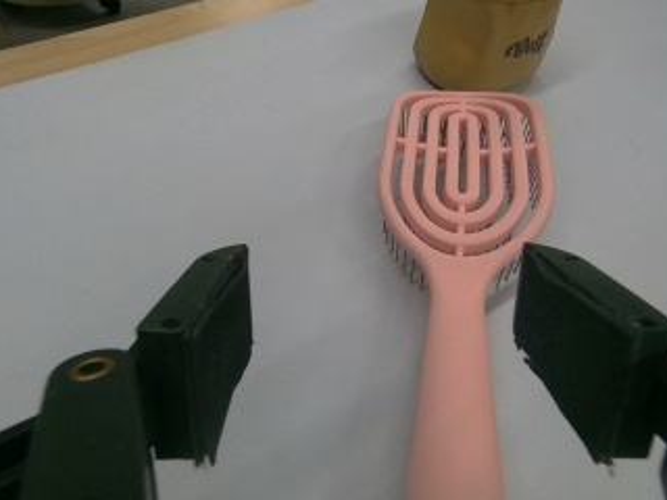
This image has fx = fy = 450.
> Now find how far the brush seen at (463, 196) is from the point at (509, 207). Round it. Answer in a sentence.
My estimate is 2 cm.
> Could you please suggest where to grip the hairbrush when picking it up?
Around the middle of its handle
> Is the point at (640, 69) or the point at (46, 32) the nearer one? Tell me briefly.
The point at (640, 69), I think.
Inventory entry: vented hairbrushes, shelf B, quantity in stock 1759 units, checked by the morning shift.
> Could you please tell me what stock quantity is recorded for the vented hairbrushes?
The recorded stock quantity is 1759 units.
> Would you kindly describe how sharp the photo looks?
Slightly soft and grainy
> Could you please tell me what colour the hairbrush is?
Light pink
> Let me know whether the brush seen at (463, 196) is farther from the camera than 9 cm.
yes
